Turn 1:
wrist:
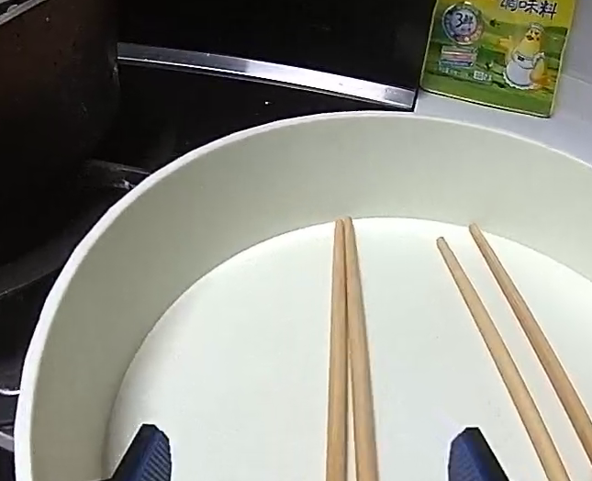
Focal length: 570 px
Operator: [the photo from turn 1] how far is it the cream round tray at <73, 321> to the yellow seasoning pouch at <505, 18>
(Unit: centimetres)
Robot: 44.0
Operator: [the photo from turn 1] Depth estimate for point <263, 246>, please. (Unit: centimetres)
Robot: 26.6
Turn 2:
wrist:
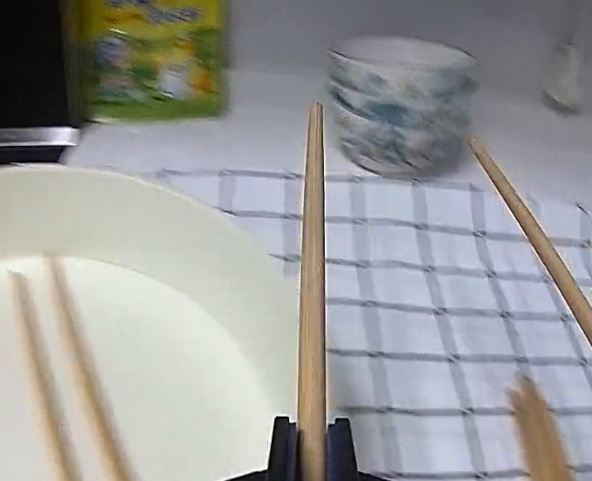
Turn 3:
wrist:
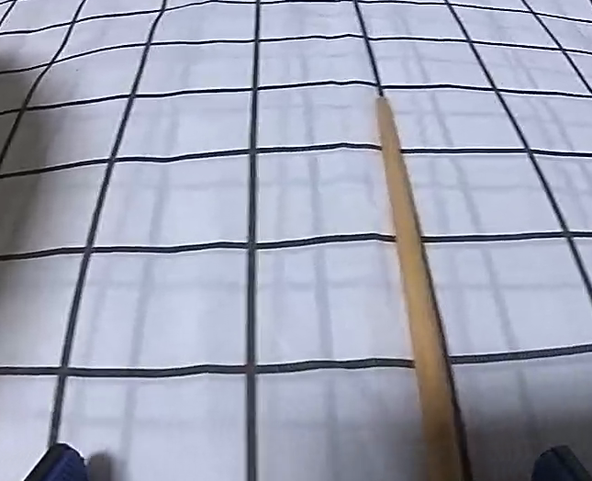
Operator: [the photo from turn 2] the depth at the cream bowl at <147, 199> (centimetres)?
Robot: 28.6
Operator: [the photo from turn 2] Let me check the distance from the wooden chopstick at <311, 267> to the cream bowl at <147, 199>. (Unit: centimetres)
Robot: 15.6
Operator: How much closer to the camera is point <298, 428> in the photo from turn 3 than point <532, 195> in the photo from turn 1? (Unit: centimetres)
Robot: 15.2
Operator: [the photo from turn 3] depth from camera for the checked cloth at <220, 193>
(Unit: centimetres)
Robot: 17.0
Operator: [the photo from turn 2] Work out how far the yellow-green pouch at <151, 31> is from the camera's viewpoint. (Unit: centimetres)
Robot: 48.1
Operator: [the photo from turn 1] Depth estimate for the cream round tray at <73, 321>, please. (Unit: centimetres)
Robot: 16.4
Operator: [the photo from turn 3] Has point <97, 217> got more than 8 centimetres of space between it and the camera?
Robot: yep
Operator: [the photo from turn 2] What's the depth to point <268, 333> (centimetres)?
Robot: 25.1
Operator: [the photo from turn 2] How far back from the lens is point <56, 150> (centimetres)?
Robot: 46.9
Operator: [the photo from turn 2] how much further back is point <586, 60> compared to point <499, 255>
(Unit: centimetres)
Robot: 12.6
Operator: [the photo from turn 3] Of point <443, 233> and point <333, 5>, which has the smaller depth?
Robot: point <443, 233>
